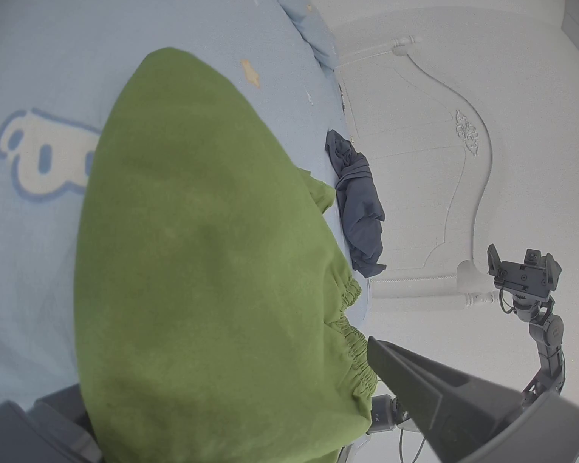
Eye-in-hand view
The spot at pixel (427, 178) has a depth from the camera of 28.3 inches.
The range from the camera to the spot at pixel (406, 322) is 26.9 inches.
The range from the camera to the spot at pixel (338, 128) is 25.0 inches.
